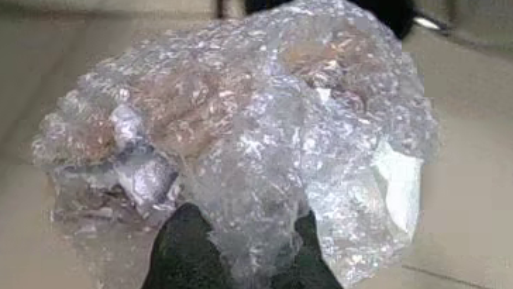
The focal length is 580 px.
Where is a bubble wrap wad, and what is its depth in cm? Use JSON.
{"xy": [278, 113], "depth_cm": 10.5}
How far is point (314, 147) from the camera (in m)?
0.105
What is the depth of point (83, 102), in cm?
12.8
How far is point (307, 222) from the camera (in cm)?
8.3
